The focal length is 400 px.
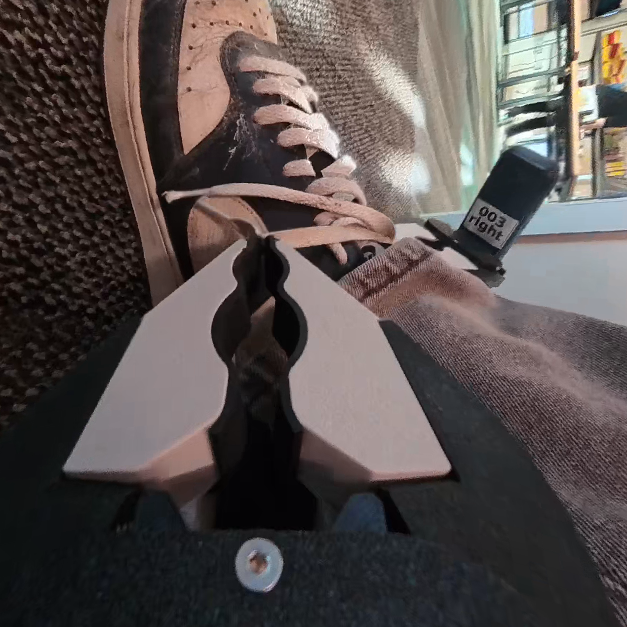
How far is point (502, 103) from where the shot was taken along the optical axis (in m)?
4.74

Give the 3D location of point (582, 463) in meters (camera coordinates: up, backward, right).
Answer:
(-0.042, -0.128, 0.076)

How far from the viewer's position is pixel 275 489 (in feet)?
0.42

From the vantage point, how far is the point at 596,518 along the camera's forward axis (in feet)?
0.38

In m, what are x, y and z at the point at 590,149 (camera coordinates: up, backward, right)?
(1.460, -3.756, 2.406)

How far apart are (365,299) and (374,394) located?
3.16 inches

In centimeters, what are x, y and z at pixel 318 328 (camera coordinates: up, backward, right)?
(-0.3, -9.6, 0.0)

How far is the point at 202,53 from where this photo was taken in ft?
0.55

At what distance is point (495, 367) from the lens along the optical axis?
5.89 inches

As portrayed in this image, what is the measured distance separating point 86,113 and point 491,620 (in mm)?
214

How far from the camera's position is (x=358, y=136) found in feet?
1.62

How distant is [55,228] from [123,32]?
3.75 inches

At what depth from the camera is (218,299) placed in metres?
0.10

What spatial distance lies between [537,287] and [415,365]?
0.57m

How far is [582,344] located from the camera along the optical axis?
167mm

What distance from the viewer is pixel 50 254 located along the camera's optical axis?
0.516ft
